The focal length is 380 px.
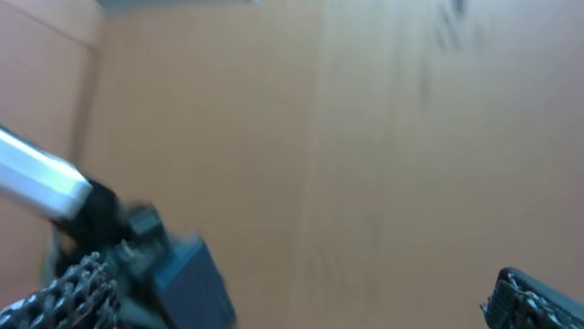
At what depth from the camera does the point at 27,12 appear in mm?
896

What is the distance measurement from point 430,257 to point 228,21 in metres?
0.595

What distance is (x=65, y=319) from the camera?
0.077 metres

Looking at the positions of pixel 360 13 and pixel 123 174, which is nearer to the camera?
pixel 360 13

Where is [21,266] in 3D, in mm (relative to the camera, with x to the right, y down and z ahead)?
(-631, 237, 928)

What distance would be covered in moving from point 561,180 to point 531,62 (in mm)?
169

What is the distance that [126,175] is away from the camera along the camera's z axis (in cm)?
85.3

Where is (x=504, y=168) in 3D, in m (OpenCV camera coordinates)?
(0.296, 0.006, 0.517)

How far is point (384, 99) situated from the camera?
60.8 cm

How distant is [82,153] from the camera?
94.5 centimetres

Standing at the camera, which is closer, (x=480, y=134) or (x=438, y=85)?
(x=480, y=134)

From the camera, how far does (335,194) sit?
62.5cm

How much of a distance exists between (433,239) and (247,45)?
0.499 m

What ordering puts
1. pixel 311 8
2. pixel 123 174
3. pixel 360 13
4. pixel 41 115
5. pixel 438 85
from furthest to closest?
pixel 41 115
pixel 123 174
pixel 311 8
pixel 360 13
pixel 438 85

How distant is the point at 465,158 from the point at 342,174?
190 millimetres

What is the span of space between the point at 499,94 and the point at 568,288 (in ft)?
0.892

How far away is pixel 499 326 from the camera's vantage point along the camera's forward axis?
9.2 centimetres

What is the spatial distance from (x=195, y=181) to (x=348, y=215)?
323mm

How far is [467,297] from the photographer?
1.724 feet

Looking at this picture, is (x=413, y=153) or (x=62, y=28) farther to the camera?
(x=62, y=28)

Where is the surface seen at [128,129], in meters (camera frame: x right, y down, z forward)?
(-0.370, -0.080, 0.879)

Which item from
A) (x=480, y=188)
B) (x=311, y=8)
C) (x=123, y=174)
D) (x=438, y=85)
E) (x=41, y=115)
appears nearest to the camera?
(x=480, y=188)

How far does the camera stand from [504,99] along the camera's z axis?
528mm
